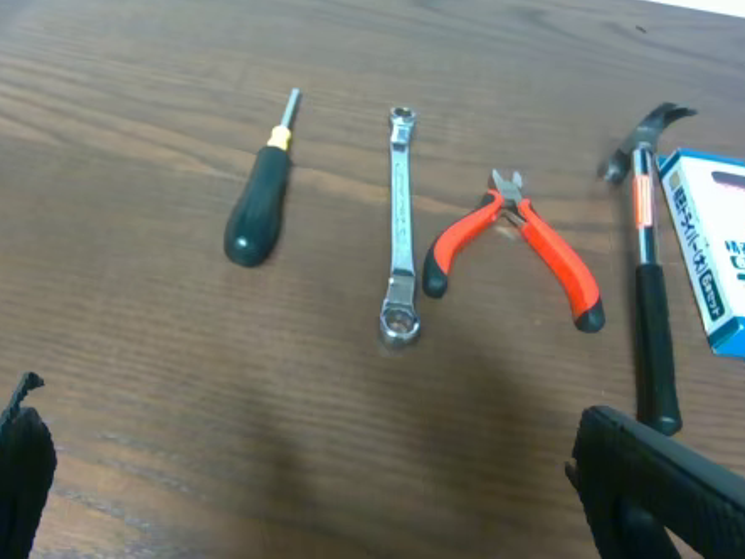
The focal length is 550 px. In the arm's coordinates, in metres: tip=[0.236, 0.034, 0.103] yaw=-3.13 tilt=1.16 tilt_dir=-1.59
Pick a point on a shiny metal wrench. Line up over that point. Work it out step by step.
Shiny metal wrench: at (401, 322)
Spot straight below the gripper: below the image
Offset right in the image ≈ 0.049 m
Offset up in the image ≈ 0.104 m
Image right, in the arm's axes = (cos(yaw), sin(yaw)) = (cos(-3.13), sin(-3.13)) = (-1.000, -0.012)
Image up, in the arm's axes = (-sin(yaw), cos(yaw)) = (0.012, -1.000)
Move = offset right · image right + offset up · image up = 0.049 · (-1.000, -0.012) + 0.104 · (0.012, -1.000) = (-0.048, -0.105) m
New position = tip + move = (0.236, 0.034) + (-0.048, -0.105) = (0.188, -0.071) m
Distance to move = √((-0.048)² + (-0.105)²) = 0.115 m
Already lined up (within 0.02 m)? 0.115 ≥ 0.02, so no
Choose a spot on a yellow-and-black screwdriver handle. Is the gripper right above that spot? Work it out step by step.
Yellow-and-black screwdriver handle: at (254, 223)
Spot straight below the gripper: below the image
Offset right in the image ≈ -0.020 m
Offset up in the image ≈ 0.145 m
Image right, in the arm's axes = (cos(yaw), sin(yaw)) = (cos(-3.13), sin(-3.13)) = (-1.000, -0.012)
Image up, in the arm's axes = (-sin(yaw), cos(yaw)) = (0.012, -1.000)
Move = offset right · image right + offset up · image up = -0.020 · (-1.000, -0.012) + 0.145 · (0.012, -1.000) = (0.022, -0.145) m
New position = tip + move = (0.236, 0.034) + (0.022, -0.145) = (0.258, -0.111) m
Distance to move = √(0.022² + (-0.145)²) = 0.147 m
Lined up (within 0.02 m)? 0.147 ≥ 0.02, so no
